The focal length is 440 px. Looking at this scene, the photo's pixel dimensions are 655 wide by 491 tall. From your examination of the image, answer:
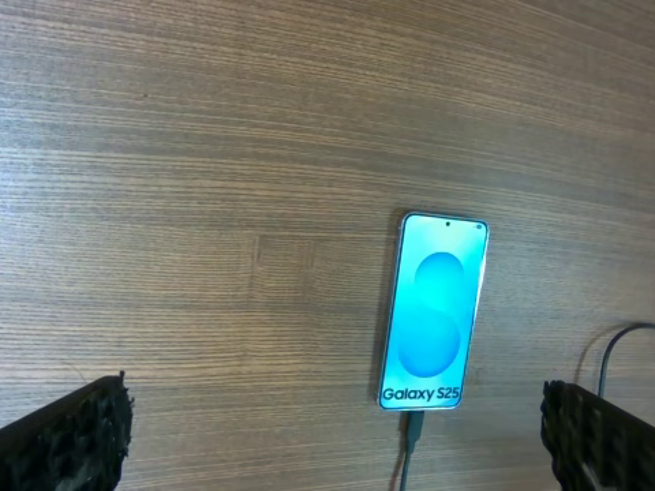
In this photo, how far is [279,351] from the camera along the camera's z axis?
0.996 ft

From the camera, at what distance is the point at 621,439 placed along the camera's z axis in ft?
0.233

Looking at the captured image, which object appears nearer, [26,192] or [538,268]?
[26,192]

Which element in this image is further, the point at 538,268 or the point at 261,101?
the point at 538,268

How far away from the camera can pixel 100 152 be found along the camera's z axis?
0.851 feet

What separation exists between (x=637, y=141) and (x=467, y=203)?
0.571 feet

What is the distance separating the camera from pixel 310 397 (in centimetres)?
31.4

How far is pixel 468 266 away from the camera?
1.062 feet

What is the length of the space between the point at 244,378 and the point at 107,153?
6.49 inches

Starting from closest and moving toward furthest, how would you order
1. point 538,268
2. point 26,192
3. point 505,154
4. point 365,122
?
point 26,192 < point 365,122 < point 505,154 < point 538,268

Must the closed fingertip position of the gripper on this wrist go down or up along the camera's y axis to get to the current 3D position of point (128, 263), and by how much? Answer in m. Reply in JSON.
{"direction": "up", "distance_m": 0.023}

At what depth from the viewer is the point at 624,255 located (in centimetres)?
37.6

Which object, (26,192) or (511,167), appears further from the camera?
(511,167)

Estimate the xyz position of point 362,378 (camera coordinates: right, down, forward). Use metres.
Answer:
(0.026, 0.098, 0.323)

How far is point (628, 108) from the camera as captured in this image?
0.357m

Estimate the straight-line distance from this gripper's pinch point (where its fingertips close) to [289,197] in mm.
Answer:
209

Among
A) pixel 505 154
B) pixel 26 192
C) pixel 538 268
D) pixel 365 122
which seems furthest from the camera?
pixel 538 268

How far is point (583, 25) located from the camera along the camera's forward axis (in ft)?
1.097

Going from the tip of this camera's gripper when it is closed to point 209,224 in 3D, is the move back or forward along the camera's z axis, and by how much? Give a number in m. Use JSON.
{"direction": "forward", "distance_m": 0.186}

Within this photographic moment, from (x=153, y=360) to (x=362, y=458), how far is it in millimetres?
170

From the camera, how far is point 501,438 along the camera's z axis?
1.200ft

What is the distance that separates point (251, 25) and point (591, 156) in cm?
28.2

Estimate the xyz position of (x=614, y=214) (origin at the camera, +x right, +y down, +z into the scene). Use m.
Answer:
(0.246, -0.026, 0.367)

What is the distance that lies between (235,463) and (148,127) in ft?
0.746

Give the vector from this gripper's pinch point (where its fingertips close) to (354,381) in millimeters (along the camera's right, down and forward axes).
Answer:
(17, 65, 226)

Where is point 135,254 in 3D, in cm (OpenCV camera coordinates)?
(-11.6, 0.5, 27.1)

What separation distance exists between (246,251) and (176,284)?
47 millimetres
